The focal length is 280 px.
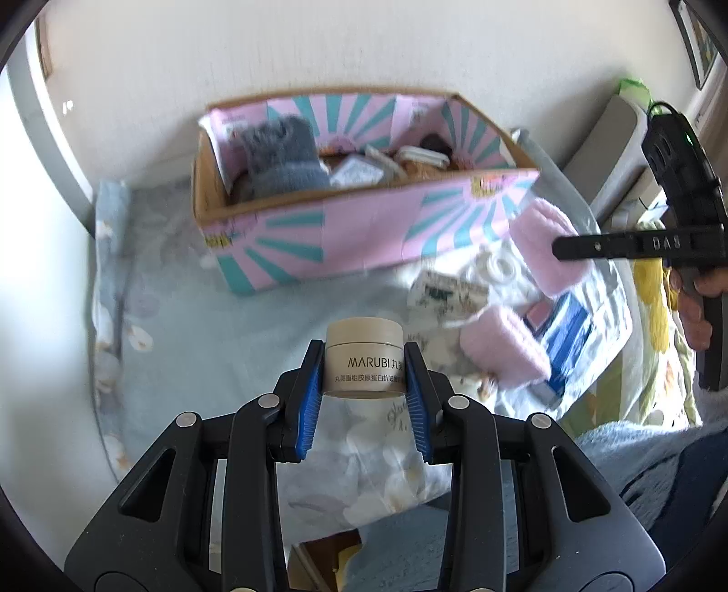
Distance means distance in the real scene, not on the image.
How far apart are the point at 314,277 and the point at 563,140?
0.631 meters

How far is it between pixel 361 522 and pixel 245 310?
0.720 ft

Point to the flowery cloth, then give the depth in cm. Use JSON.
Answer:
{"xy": [191, 346], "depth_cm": 21.9}

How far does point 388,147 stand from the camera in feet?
1.144

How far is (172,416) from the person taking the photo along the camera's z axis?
186 mm

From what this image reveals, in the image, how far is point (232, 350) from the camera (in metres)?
0.228

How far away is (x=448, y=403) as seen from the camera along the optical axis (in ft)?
0.258

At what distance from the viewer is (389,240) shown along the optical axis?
0.834 feet

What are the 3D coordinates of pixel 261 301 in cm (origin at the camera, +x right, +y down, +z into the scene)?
(-9.7, 1.3, 25.4)

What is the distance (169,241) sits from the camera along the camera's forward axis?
258 mm

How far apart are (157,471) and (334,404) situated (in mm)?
189

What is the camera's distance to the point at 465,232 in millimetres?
289

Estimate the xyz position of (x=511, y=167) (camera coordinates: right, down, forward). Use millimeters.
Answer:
(163, -134, 263)

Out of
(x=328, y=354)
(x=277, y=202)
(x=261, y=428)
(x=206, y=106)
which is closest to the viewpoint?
(x=261, y=428)

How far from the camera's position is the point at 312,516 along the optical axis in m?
0.173

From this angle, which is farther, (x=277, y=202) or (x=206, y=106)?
(x=206, y=106)

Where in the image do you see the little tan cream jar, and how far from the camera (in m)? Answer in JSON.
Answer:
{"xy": [365, 355], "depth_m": 0.104}

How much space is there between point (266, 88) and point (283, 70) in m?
0.027

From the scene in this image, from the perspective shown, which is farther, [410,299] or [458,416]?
[410,299]
